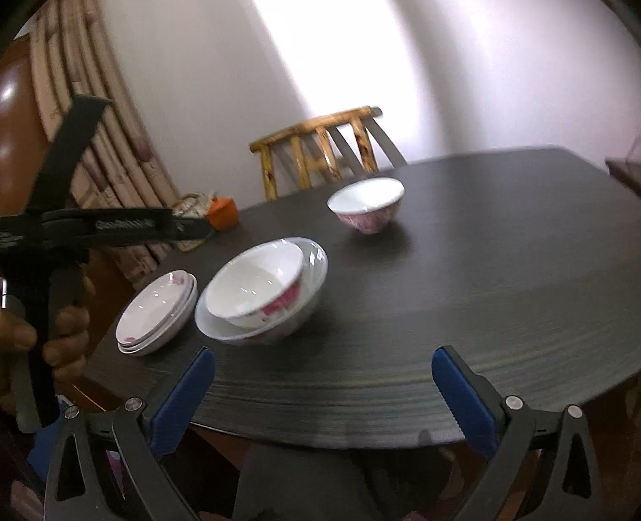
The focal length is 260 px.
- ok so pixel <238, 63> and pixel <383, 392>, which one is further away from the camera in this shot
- pixel <238, 63>
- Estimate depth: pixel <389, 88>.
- about 0.623 metres
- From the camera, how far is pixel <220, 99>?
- about 0.713 metres
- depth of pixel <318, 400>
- about 0.193 metres
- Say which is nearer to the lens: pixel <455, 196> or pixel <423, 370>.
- pixel <423, 370>
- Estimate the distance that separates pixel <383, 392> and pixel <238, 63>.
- about 0.915 metres
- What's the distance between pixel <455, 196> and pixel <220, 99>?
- about 0.789 metres
